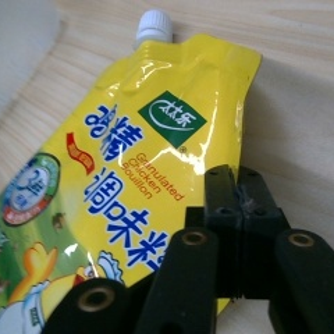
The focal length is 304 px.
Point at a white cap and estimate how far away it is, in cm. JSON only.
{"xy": [153, 25], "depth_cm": 17.0}
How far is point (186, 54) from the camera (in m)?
0.157
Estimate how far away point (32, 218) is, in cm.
15.0
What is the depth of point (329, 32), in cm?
13.9
